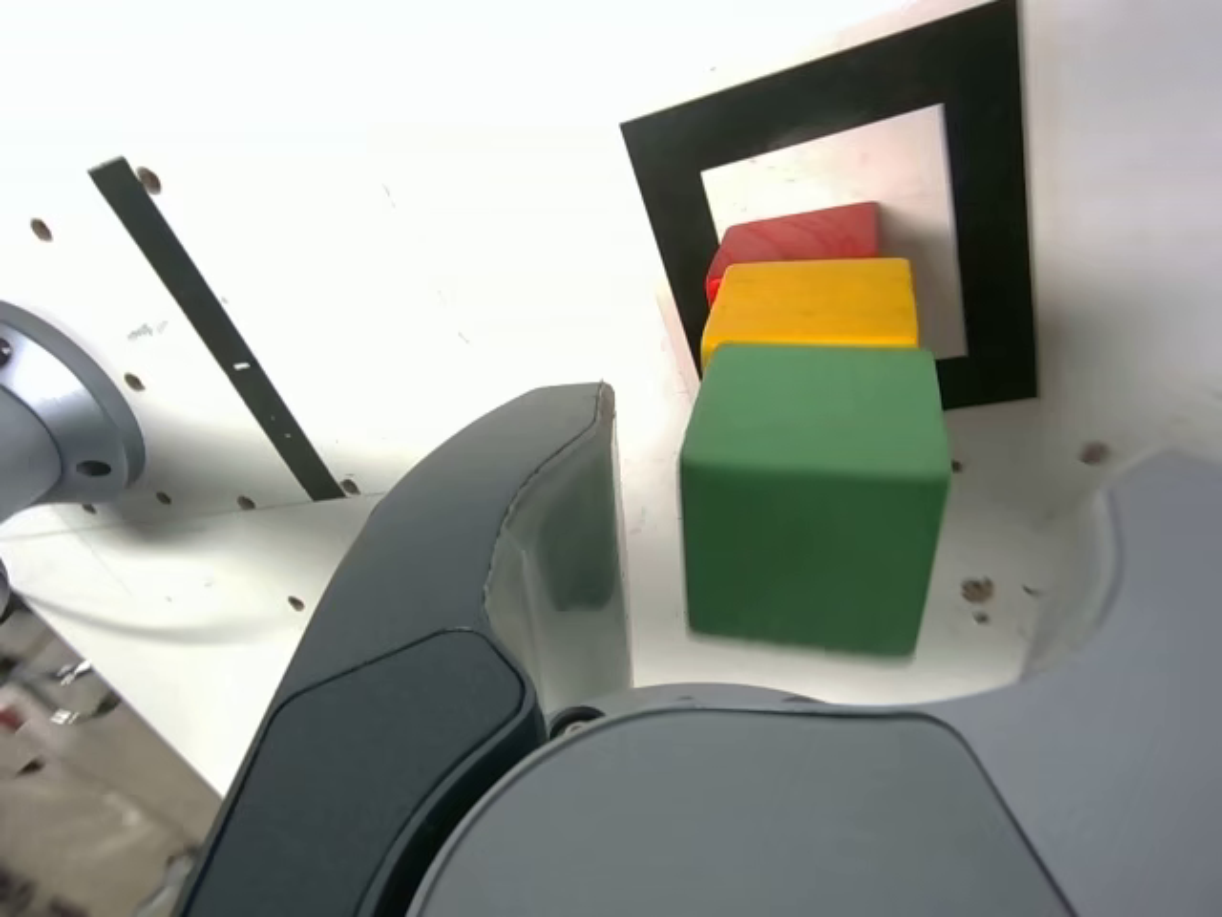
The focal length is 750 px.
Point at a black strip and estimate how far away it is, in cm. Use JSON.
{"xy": [111, 176], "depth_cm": 25.9}
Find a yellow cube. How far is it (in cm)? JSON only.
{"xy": [854, 300], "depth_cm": 15.0}
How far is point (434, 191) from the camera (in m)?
0.23
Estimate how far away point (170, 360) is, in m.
0.30
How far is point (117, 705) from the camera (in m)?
2.33
